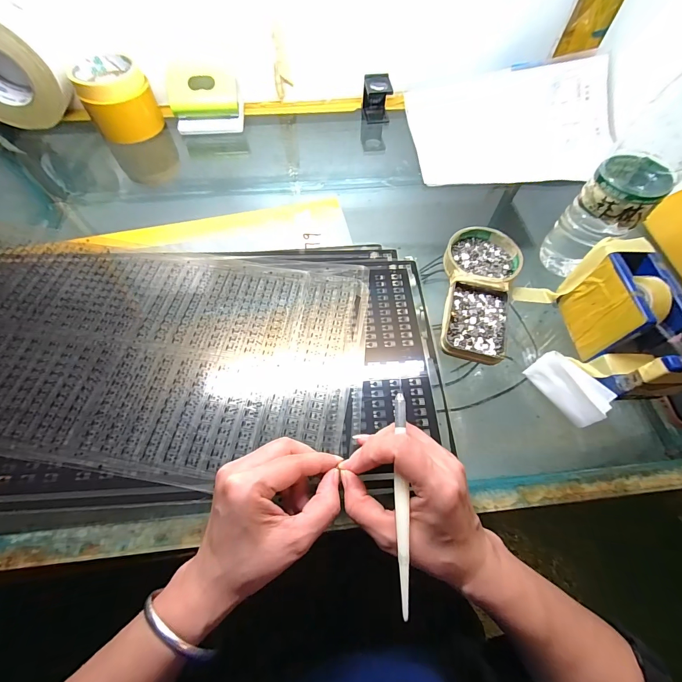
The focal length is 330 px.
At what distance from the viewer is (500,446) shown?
469 mm

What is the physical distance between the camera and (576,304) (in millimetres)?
341

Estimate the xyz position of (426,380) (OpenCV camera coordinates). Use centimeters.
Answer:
(8.3, 3.8, 32.3)

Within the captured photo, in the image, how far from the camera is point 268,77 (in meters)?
0.552

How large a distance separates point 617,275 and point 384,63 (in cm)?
49.6

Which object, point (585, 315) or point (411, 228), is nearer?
point (585, 315)

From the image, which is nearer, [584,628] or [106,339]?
[584,628]

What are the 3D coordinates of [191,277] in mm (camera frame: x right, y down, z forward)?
(-172, -73, 383)

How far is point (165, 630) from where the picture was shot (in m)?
0.210

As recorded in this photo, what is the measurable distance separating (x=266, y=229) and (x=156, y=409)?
247 millimetres

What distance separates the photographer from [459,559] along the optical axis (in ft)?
0.729

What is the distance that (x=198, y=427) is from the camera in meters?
0.299

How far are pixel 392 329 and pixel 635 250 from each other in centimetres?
23.2

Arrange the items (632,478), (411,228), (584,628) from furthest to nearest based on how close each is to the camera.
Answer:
1. (411,228)
2. (632,478)
3. (584,628)

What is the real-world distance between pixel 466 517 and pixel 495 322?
202 mm

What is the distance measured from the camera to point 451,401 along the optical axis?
50.4cm

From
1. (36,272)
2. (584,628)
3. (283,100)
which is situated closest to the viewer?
(584,628)

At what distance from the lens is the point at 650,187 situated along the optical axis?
12.82 inches

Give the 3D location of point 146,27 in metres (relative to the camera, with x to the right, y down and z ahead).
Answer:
(-0.298, -0.480, 0.508)

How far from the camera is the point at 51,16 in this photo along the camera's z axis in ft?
1.497

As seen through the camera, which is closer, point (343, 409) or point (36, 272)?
point (343, 409)

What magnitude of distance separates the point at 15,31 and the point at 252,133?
12.50 inches

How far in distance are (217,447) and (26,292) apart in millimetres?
295
